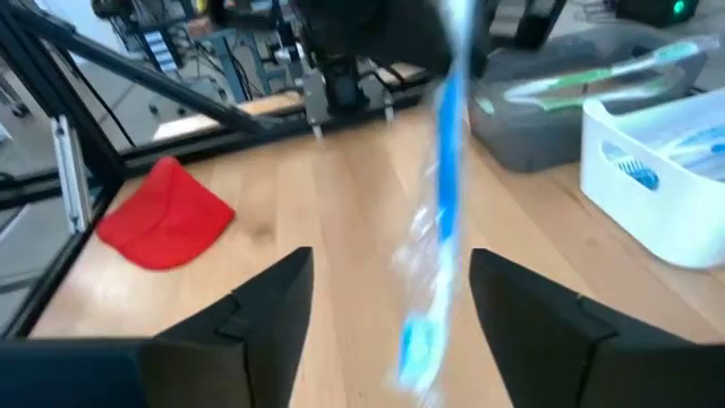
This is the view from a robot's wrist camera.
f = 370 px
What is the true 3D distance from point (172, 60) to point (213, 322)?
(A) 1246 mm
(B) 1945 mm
(B)
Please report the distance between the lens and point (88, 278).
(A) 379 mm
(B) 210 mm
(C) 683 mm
(A)
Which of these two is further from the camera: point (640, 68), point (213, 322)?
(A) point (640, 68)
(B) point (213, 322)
(A)
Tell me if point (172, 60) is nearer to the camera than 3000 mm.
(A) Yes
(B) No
(A)
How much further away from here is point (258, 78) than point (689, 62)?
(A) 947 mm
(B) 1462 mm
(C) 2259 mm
(C)
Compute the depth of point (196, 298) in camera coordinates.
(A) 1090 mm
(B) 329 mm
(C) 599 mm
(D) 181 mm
(B)
